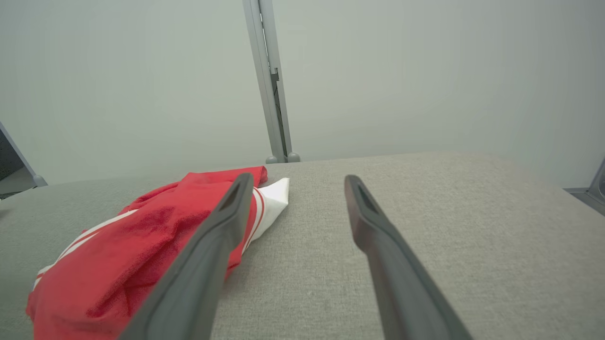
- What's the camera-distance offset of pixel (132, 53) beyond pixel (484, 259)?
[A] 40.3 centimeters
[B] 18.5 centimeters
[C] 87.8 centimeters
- A
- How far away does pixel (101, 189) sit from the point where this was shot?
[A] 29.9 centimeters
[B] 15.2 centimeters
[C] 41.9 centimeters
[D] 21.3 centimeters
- C
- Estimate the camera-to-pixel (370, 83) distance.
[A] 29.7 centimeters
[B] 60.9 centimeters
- B
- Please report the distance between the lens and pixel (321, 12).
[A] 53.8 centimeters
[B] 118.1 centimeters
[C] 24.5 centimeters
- A
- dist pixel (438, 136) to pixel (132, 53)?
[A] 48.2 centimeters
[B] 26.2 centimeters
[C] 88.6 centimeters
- C
